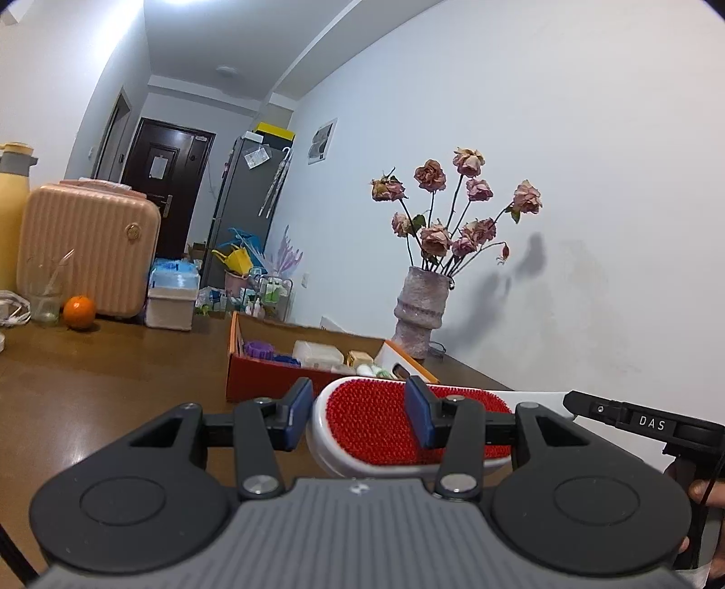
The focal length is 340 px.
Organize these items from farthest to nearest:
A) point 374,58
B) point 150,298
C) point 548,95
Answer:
point 374,58 > point 548,95 > point 150,298

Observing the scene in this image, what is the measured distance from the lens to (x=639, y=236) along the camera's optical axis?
573mm

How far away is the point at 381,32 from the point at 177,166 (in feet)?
10.985

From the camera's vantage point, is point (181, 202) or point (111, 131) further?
point (181, 202)

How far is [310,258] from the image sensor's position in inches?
84.44

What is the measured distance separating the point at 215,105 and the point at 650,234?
16.216 feet

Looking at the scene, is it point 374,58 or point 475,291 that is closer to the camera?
point 475,291

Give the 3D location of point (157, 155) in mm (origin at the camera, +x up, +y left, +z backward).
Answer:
(1992, 2772, -3651)

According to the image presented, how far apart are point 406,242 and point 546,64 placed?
0.889 m

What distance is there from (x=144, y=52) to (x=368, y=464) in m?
4.284

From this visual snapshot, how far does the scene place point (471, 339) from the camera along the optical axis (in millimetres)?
981

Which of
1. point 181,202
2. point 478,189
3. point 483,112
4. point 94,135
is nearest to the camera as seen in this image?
point 478,189

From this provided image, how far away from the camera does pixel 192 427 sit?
0.080 m

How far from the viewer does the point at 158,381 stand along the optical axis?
39.5 centimetres

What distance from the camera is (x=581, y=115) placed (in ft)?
2.297

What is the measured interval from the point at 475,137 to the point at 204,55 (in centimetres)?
335.9

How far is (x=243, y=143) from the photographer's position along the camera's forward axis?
109.31 inches

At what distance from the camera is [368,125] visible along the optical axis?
178.3 cm

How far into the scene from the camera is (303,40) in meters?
2.286

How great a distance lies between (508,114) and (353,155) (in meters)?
1.107

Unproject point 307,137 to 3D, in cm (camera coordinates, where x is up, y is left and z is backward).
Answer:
(143.5, 47.9, -268.3)

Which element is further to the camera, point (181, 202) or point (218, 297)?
point (181, 202)

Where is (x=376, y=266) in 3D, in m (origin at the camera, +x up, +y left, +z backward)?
(0.158, -0.062, -1.495)
